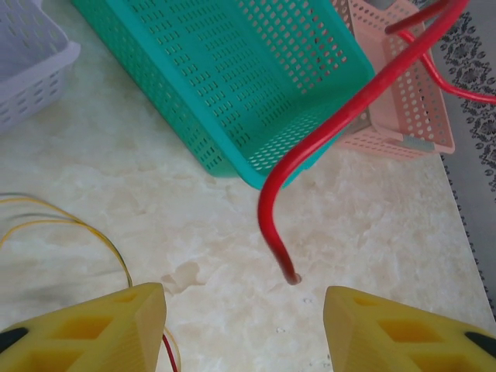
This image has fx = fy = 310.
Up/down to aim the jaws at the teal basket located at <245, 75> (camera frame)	Up.
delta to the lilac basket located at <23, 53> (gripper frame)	Left: 7.8 in, then up: 2.4 in, then forward: 8.8 in.
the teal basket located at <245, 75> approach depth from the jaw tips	14.3 in.
